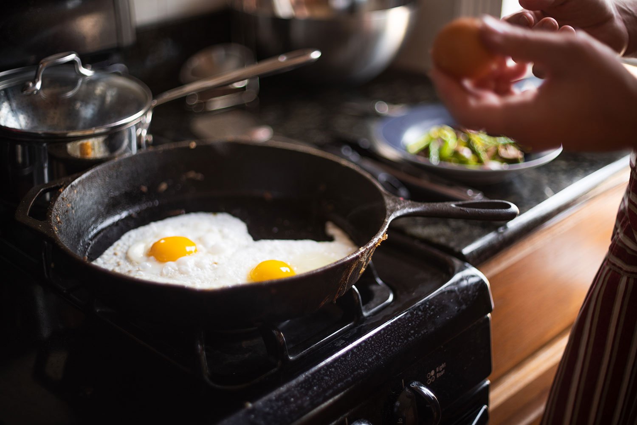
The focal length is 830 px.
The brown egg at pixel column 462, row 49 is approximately 4.6 cm in width.
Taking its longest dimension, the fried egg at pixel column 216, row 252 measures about 23.2 cm.
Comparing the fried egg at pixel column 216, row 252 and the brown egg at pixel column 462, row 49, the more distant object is the fried egg.
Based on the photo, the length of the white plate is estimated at 22.0 cm.
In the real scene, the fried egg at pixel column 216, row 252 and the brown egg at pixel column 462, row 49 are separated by 28.5 cm, point to point.
